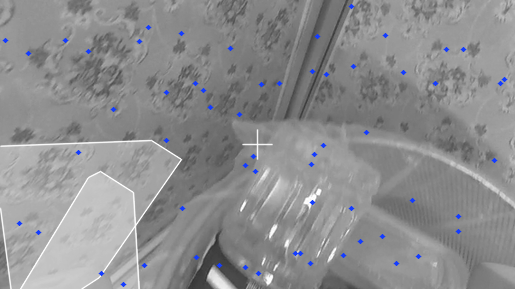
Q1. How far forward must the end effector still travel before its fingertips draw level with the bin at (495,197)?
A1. 5 inches.

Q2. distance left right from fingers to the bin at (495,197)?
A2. Right: 6 inches.

